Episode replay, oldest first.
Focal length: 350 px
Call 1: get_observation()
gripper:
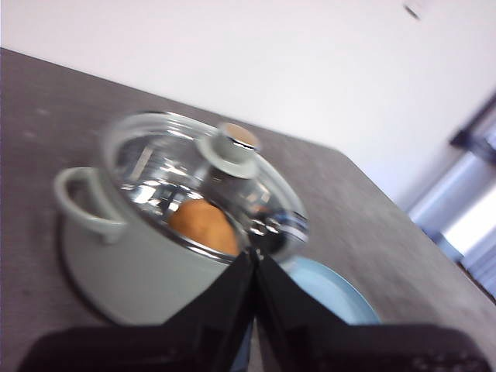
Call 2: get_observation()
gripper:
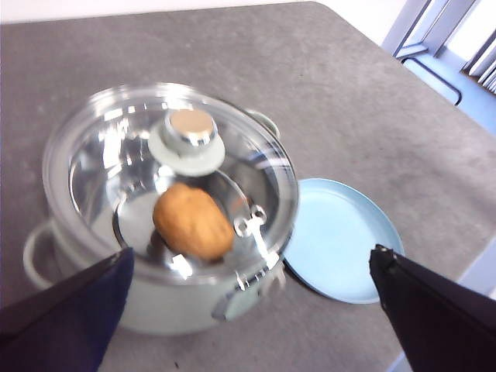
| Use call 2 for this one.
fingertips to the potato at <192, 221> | 231 millimetres. |
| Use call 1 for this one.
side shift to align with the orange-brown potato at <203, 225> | Left by 51 millimetres. |
